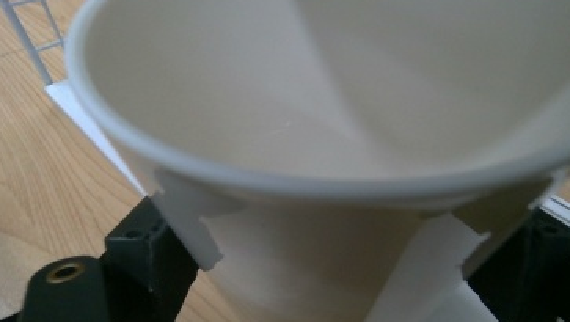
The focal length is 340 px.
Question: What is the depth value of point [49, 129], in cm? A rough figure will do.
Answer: It's 21 cm away.

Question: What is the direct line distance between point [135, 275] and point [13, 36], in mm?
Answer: Somewhere around 301 mm.

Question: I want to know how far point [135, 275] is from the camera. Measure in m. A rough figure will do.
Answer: 0.07 m, roughly.

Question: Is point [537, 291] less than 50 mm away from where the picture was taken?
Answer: no

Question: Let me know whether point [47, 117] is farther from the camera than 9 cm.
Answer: yes

